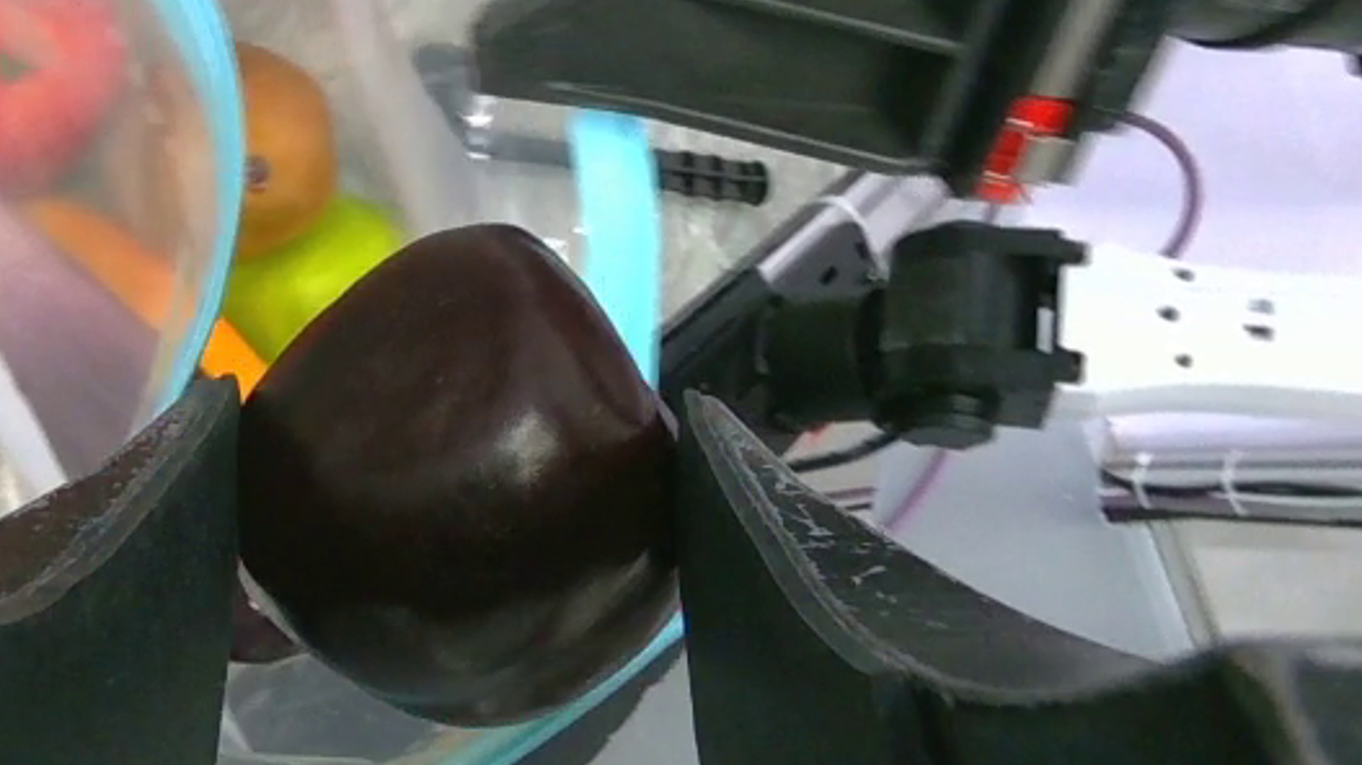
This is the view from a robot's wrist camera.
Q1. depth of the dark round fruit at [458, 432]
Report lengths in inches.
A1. 5.0 in

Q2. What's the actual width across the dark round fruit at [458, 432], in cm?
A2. 5.2 cm

